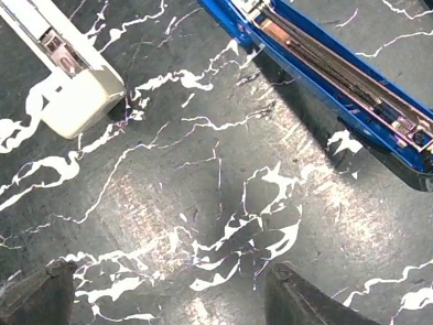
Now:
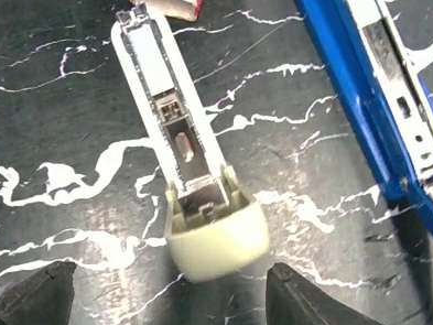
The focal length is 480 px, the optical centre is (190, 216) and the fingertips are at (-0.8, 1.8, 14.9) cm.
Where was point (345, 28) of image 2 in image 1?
out of view
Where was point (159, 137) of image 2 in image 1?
[54, 68]
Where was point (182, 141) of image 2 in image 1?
[64, 63]
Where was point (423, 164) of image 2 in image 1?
[248, 8]
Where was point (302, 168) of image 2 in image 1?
[173, 49]
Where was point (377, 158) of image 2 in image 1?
[222, 18]
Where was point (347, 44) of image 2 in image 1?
out of view
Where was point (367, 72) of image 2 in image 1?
out of view
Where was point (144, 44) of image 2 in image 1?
[17, 3]
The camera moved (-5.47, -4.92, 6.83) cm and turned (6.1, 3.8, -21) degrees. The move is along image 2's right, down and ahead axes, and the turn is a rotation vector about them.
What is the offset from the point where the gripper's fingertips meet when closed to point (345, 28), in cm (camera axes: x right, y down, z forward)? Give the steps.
Match in image 1: out of view, so can't triangulate
Estimated depth ≈ 22.8 cm
Right of the camera = (x - centre x) * depth / focal length = (345 - 190) * 22.8 / 480 = 7.4 cm
Down from the camera = (y - centre y) * depth / focal length = (28 - 216) * 22.8 / 480 = -8.9 cm
From the fingertips = (right, down, depth) - fingertips = (7.4, -8.9, 22.8) - (-0.8, 1.8, 14.9) = (8.2, -10.7, 7.9) cm
Would the fingertips close on that exact spot? no
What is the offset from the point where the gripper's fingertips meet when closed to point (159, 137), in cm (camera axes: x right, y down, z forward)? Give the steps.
Match in image 1: (54, 68)
Lens distortion: small
With the camera's turn undone = (54, 68) rotated by (-6.1, -3.8, 21) degrees = (77, 76)
Disparity in x = 77 - 159 = -82 px
Pixels from centre = 77 - 190 = -113 px
Depth = (focal length * move right - pixels from centre * move ahead) / disparity = (480 * (-5.47) - (-113) * 6.83) / (-82) = (-2625.6 - (-771.79)) / (-82) = -1853.81 / (-82) = 22.6 cm
Right of the camera = (x - centre x) * depth / focal length = (159 - 190) * 22.6 / 480 = -1.5 cm
Down from the camera = (y - centre y) * depth / focal length = (137 - 216) * 22.6 / 480 = -3.7 cm
From the fingertips = (right, down, depth) - fingertips = (-1.5, -3.7, 22.6) - (-0.8, 1.8, 14.9) = (-0.7, -5.5, 7.7) cm
Would the fingertips close on that exact spot? no
